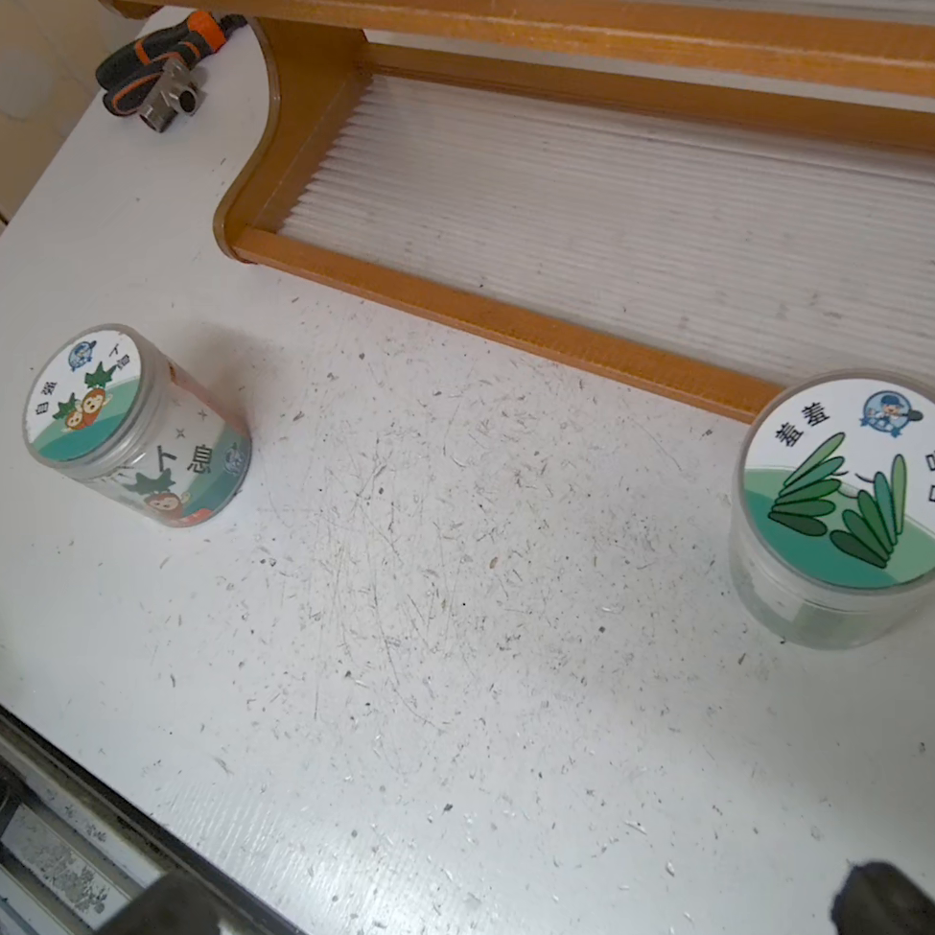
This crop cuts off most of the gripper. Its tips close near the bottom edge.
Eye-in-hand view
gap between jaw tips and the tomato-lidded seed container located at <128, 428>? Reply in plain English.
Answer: 33.6 cm.
